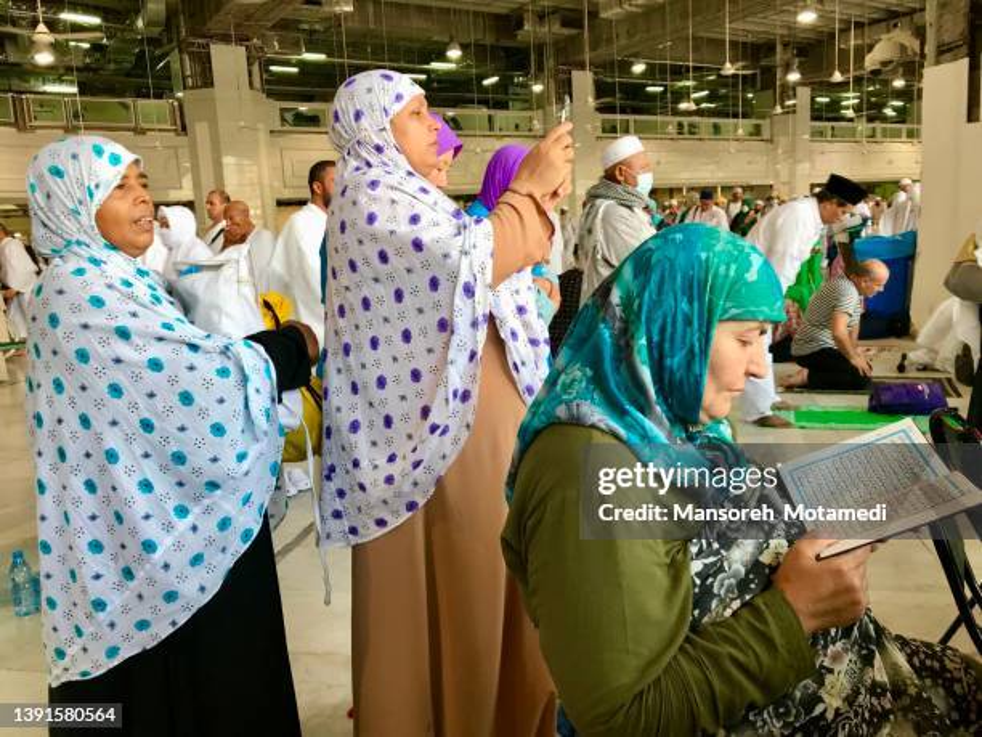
How wide is the plastic water bottle at (21, 585) where the fingers would close on it? Say it as you would aloud.
seven centimetres

Which is nearest the camera out of the teal green hijab at (653, 342) and the handbag at (307, 392)?
the teal green hijab

Determine whether the white headscarf with blue dots at (129, 431) is narrower than 110 centimetres. (Y/N)
Y

